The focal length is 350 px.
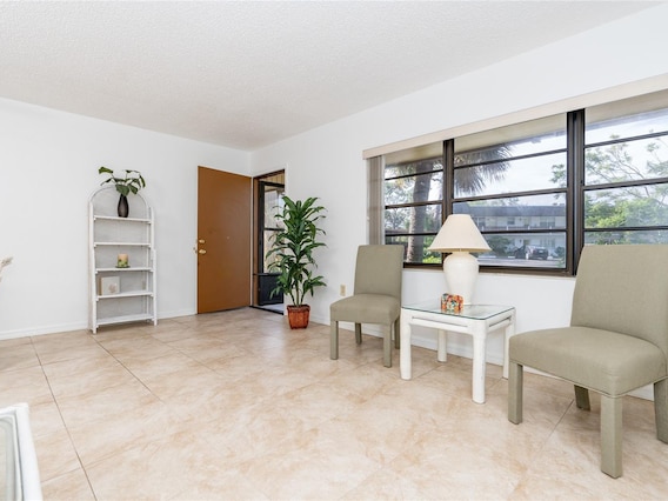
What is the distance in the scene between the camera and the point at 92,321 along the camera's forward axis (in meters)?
3.90

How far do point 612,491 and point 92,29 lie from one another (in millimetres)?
3815

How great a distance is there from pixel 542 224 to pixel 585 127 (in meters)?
0.73

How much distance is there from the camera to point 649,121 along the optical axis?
2159 mm

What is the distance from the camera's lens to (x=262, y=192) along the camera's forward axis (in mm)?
5634

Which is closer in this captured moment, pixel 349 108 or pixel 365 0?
pixel 365 0

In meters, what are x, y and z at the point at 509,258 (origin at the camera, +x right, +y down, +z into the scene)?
(1.44, 0.06, 2.79)

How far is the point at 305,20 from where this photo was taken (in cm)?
230

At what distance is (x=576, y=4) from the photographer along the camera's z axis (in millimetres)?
2065

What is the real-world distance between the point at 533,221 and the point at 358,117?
7.09 ft

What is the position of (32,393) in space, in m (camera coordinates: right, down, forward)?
(-1.91, 0.91, 2.30)

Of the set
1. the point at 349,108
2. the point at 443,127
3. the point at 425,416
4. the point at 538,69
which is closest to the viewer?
the point at 425,416

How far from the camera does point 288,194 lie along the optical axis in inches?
186

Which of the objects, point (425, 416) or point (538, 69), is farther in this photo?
point (538, 69)

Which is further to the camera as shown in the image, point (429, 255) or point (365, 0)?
point (429, 255)

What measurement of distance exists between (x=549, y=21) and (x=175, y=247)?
461 centimetres

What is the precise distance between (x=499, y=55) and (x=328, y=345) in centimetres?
284

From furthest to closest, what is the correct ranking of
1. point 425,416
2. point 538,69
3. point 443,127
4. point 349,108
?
point 349,108
point 443,127
point 538,69
point 425,416

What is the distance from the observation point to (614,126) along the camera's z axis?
2.29 meters

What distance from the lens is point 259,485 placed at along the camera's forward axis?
139 centimetres

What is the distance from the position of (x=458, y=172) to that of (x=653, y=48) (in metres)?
1.45

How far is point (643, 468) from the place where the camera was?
143cm

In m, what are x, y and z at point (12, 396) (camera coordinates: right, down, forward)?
(-2.00, 0.91, 2.26)
